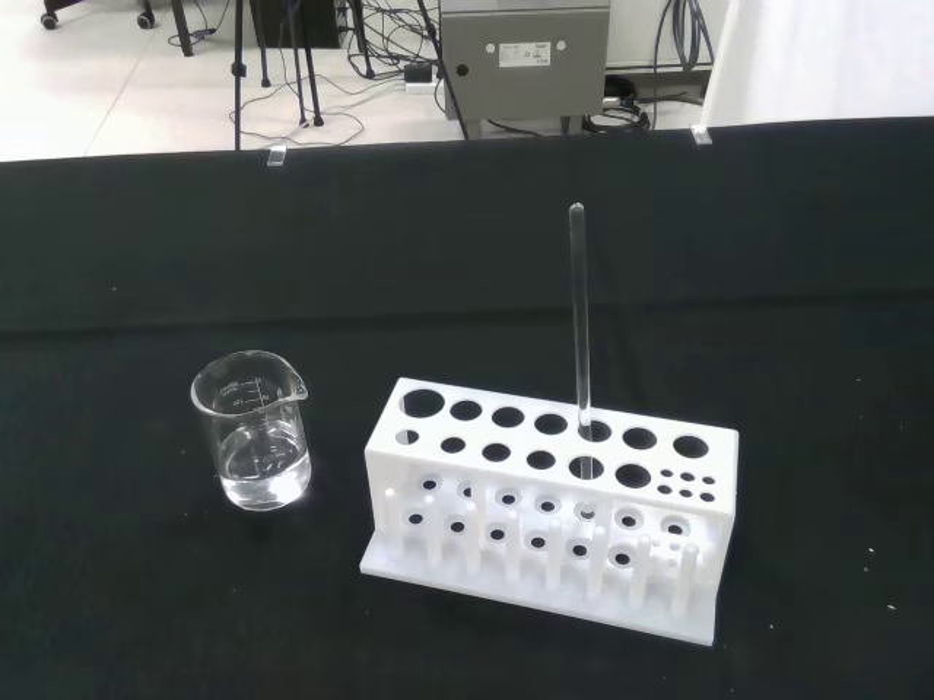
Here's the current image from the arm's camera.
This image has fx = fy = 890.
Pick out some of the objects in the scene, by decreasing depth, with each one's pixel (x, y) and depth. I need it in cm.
1. gray metal box: [504, 59]; 231.9 cm
2. clear glass beaker: [247, 401]; 64.8 cm
3. white test tube rack: [501, 498]; 56.2 cm
4. glass stirring rod: [577, 213]; 47.5 cm

